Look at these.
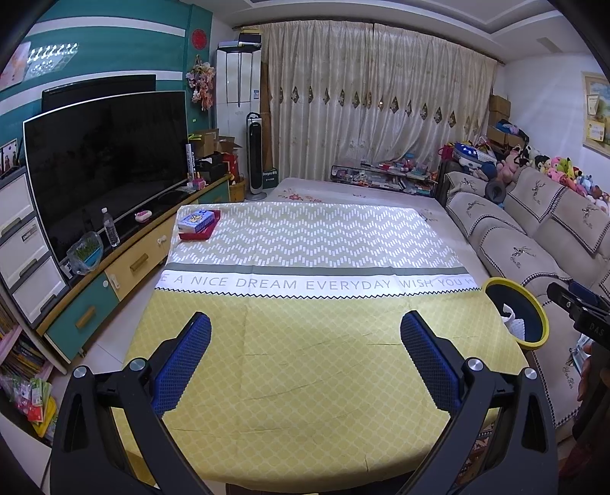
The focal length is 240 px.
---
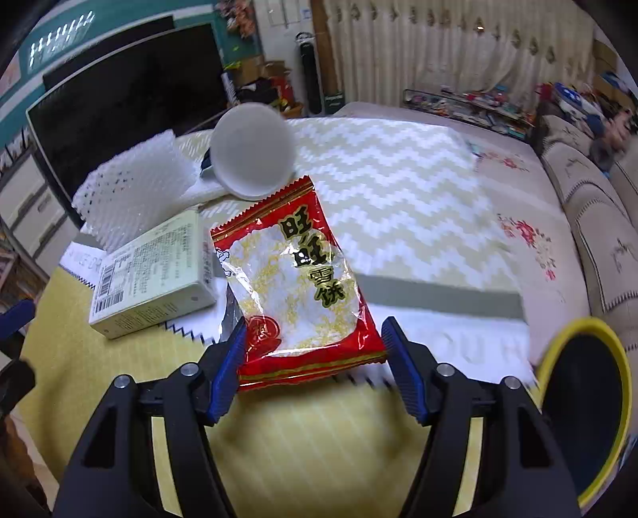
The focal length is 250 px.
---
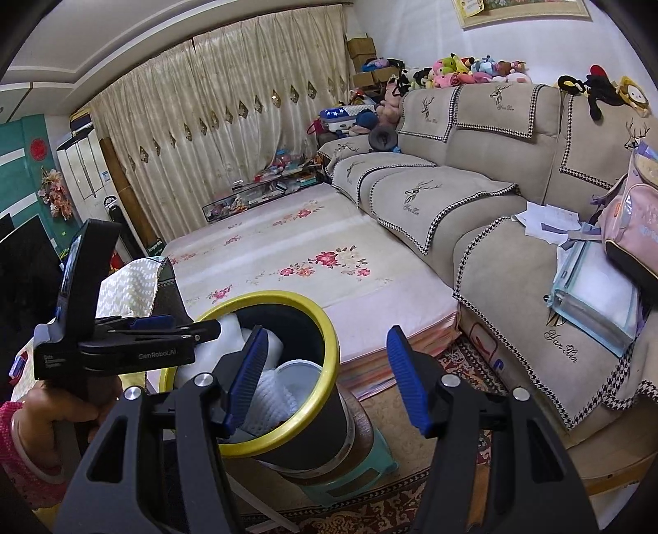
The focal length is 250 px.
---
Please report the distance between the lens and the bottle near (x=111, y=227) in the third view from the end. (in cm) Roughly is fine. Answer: 99 cm
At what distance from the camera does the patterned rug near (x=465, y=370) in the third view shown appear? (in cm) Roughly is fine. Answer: 79 cm
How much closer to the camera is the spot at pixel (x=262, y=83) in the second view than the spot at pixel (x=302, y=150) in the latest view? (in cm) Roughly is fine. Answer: 102 cm
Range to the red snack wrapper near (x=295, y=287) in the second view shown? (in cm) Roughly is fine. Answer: 12 cm
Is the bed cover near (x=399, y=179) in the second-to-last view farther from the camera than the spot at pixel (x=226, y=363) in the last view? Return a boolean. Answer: true
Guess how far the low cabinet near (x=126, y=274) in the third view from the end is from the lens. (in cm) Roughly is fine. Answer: 110 cm
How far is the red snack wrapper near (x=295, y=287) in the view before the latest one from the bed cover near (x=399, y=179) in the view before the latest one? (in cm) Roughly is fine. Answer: 17 cm
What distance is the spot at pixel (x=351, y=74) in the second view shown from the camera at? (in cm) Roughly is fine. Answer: 206 cm
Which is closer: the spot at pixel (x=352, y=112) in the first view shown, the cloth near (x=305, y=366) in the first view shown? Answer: the cloth near (x=305, y=366) in the first view shown
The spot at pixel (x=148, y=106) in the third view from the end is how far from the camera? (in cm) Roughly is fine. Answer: 120 cm
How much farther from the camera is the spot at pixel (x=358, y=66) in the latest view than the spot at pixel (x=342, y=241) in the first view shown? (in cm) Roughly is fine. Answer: 163 cm
